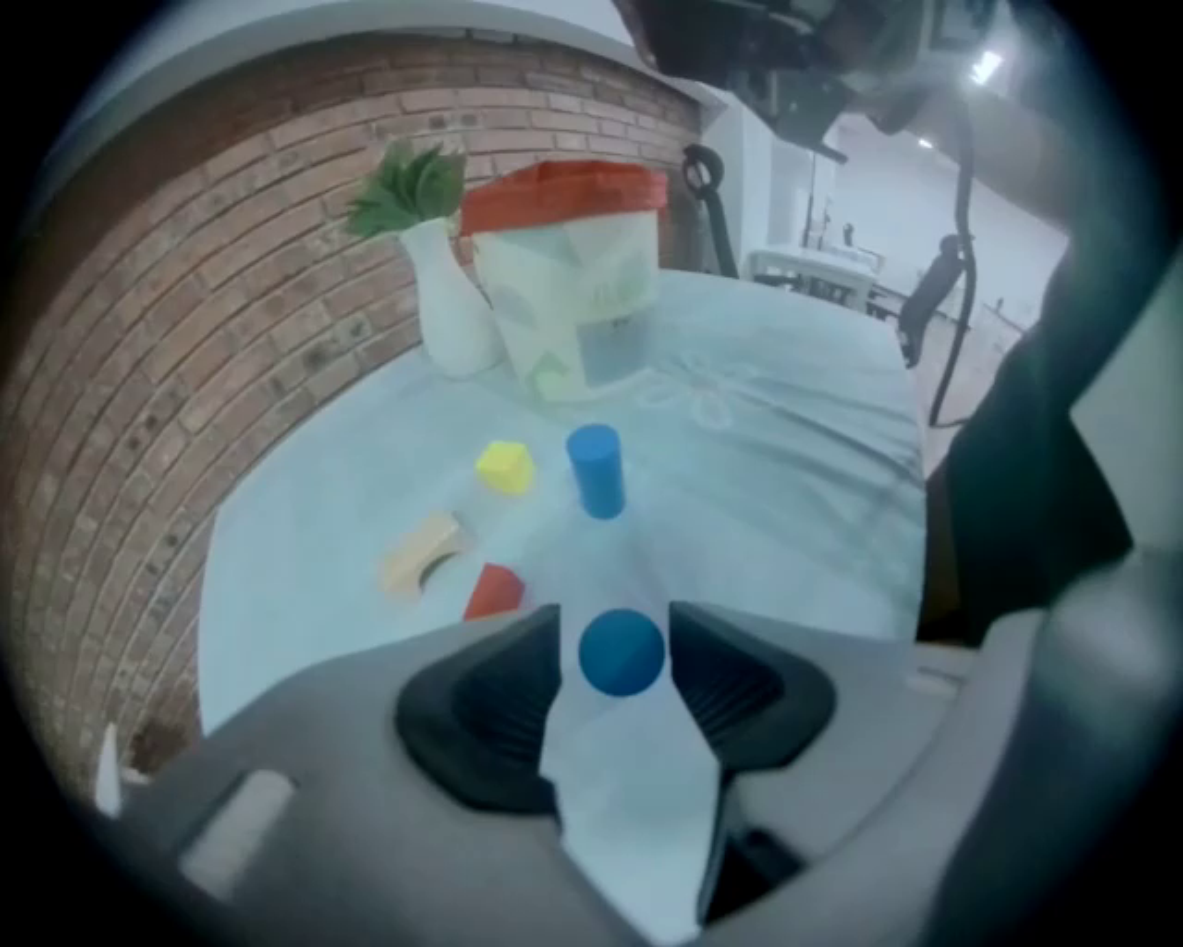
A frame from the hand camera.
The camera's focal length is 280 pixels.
Calculate the distance from the tan block seen at <424, 550> to the yellow block seen at <503, 467>.
[A] 3 inches [B] 1 inch [C] 2 inches
A
Determine whether the tall blue block seen at <597, 467> is narrower than 2 inches.
[A] No [B] Yes
B
Which is closer to where the photo was taken from, the container seen at <573, 278> or the tall blue block seen at <597, 467>?
[A] the tall blue block [B] the container
A
Order the red block seen at <494, 589> and the yellow block seen at <503, 467> by distance to the camera: which is closest?
[A] the red block [B] the yellow block
A
